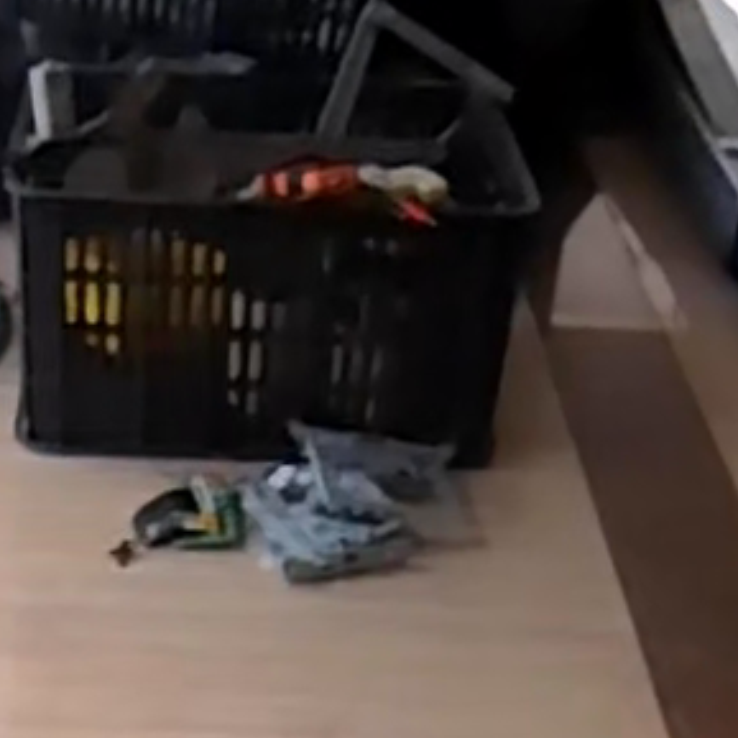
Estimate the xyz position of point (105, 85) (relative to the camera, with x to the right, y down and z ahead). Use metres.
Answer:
(-0.251, -0.270, 1.589)

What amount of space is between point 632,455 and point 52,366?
63.8 cm

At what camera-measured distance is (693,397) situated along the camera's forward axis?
6.274 ft

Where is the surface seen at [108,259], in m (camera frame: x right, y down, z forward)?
(-0.249, -0.105, 1.591)

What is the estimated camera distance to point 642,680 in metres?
1.45

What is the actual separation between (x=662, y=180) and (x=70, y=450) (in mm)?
1042

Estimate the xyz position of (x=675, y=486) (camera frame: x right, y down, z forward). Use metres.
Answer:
(0.315, 0.122, 1.750)

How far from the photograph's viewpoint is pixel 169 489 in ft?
5.32

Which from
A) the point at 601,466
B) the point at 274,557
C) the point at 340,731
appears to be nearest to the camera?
the point at 340,731

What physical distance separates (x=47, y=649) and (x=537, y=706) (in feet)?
1.37

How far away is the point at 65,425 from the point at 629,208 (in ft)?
3.54

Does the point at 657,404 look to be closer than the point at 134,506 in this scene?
No

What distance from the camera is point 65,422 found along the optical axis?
5.464 feet

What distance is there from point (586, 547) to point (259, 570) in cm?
32.3

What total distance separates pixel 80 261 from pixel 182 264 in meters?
0.10

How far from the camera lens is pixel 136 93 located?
1.60m

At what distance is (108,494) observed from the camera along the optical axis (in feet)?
5.31

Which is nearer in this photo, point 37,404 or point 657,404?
point 37,404

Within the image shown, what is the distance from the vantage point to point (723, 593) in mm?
1567

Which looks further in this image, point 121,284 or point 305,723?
point 121,284

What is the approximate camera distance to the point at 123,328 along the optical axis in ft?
5.34

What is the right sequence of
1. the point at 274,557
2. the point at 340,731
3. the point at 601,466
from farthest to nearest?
the point at 601,466 → the point at 274,557 → the point at 340,731

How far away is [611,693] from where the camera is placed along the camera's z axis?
1.43 m
